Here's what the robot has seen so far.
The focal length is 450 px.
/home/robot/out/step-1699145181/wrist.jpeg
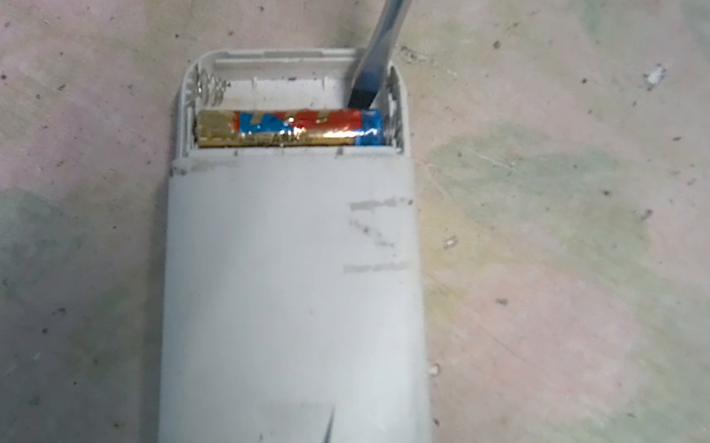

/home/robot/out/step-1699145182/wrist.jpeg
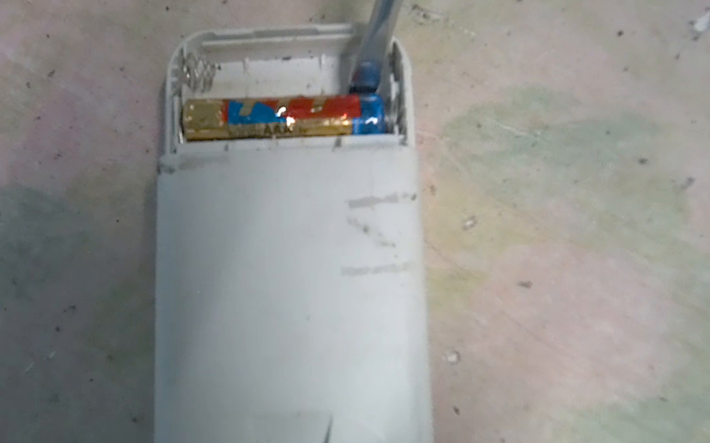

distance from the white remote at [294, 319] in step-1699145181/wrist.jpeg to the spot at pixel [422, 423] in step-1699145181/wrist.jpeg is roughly 30 millimetres
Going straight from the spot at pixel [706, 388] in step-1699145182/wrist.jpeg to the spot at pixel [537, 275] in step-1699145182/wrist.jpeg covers 37 millimetres.
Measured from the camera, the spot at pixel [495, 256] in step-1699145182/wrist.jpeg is 103 millimetres away.
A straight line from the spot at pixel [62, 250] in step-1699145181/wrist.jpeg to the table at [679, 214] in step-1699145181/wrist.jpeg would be 150 millimetres long.
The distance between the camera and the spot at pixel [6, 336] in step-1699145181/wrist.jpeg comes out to 105 millimetres.
